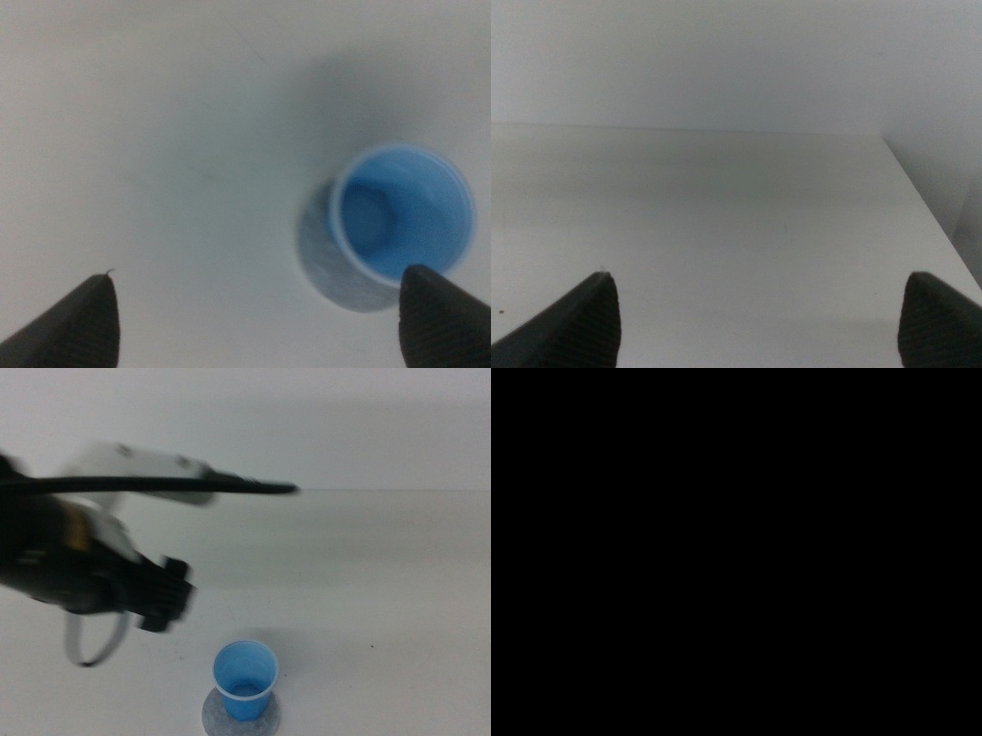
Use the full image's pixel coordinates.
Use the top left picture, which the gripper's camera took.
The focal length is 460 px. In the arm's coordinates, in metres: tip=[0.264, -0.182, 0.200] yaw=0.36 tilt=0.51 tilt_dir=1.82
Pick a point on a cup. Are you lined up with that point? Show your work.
Cup: pixel (401, 225)
Spot straight below the gripper: (242, 265)
Gap right in the image: about 0.096 m
Gap up in the image: about 0.019 m
Image right, in the arm's axes = (cos(yaw), sin(yaw)) = (cos(0.36), sin(0.36)) = (0.936, 0.352)
Image up, in the arm's axes = (-sin(yaw), cos(yaw)) = (-0.352, 0.936)
Move = gap right * image right + gap up * image up = 0.096 * (0.936, 0.352) + 0.019 * (-0.352, 0.936) = (0.083, 0.052) m
New position = tip + move = (0.264, -0.182) + (0.083, 0.052) = (0.347, -0.130) m
Distance to move = sqrt(0.083^2 + 0.052^2) = 0.098 m
Lined up (within 0.02 m)? 0.098 >= 0.02, so no
